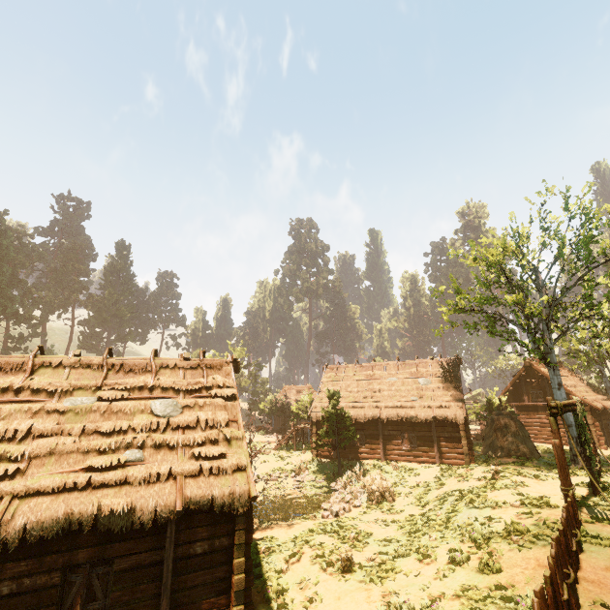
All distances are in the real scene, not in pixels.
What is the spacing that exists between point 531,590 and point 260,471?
66.4ft

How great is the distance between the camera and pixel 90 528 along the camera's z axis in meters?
7.97

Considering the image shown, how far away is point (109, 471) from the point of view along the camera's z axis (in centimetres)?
890

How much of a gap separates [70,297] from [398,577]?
216 feet

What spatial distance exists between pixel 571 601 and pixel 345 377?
23386 mm

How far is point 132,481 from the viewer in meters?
8.84

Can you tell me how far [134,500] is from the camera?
844cm

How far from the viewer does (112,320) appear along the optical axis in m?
65.1

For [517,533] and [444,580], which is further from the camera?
[517,533]

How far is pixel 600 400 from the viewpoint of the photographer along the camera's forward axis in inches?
1160

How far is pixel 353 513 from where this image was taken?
1689 centimetres

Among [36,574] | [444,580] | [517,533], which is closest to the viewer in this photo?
[36,574]

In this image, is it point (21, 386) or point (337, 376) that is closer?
point (21, 386)

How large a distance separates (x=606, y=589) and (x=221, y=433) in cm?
1080

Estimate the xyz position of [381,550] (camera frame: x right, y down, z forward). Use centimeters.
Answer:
(297, 960, 1210)

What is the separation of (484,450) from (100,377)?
80.5 ft

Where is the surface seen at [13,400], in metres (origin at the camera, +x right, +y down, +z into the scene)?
(-9.41, 3.09, 10.00)

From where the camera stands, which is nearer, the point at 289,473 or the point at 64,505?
the point at 64,505

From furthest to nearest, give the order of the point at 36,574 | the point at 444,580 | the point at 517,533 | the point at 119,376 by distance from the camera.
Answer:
1. the point at 119,376
2. the point at 517,533
3. the point at 444,580
4. the point at 36,574

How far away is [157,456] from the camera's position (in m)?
9.78

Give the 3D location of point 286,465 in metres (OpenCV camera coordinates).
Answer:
(-1.55, 13.28, 25.61)

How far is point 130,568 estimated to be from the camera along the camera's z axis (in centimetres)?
832

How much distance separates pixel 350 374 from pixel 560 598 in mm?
24015
